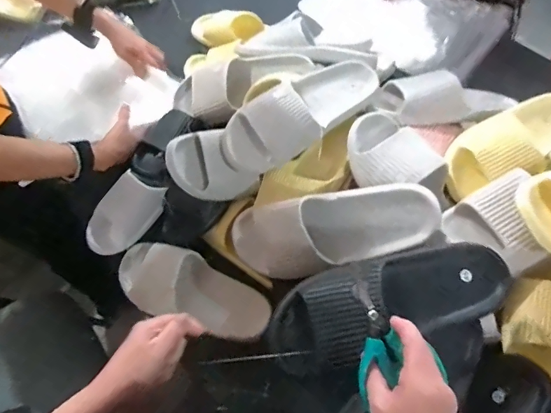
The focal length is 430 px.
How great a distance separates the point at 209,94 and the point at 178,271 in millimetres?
304

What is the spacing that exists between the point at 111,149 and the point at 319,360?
0.53 meters

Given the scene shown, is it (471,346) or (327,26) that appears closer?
(471,346)

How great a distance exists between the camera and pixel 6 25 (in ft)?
3.35

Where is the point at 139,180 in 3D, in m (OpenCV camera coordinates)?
(-0.237, -0.045, 0.744)

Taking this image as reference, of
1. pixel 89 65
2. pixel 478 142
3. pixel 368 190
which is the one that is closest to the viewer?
pixel 368 190

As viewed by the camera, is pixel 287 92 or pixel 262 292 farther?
pixel 262 292

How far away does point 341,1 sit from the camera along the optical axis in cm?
106.6

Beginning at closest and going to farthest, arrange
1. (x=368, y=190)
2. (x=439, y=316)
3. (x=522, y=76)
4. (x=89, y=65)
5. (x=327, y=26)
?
(x=439, y=316)
(x=368, y=190)
(x=89, y=65)
(x=327, y=26)
(x=522, y=76)

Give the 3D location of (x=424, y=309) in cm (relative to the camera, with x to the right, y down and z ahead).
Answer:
(16.6, 11.5, 47.7)

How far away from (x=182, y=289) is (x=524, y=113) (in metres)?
0.61

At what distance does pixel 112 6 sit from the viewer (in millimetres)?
1047

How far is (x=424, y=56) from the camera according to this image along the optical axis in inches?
39.42

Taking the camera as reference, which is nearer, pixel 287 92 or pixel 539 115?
pixel 287 92

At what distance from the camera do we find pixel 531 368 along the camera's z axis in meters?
0.53

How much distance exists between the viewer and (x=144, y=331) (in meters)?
0.47

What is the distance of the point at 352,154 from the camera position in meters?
0.63

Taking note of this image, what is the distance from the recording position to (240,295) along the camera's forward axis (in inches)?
25.94

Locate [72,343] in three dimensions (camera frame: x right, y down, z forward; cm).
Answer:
(-54.0, 36.4, 113.3)

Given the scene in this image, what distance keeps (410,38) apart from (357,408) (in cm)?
88.4

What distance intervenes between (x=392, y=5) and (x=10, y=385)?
134.7 cm

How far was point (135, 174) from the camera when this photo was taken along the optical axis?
0.74 meters

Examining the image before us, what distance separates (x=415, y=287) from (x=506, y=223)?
0.545ft
